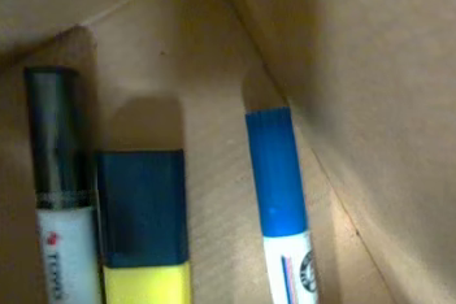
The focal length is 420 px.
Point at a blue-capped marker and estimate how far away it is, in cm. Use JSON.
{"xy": [287, 250], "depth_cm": 12.9}
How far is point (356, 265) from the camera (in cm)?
15.0
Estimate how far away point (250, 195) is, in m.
0.137
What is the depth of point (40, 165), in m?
0.116
